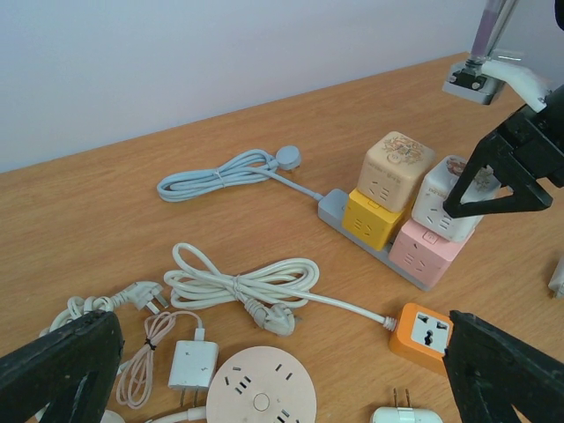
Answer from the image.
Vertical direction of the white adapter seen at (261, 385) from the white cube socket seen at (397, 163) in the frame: down
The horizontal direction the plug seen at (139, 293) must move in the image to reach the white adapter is right.
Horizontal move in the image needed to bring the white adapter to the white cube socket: right.
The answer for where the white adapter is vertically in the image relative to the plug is down.
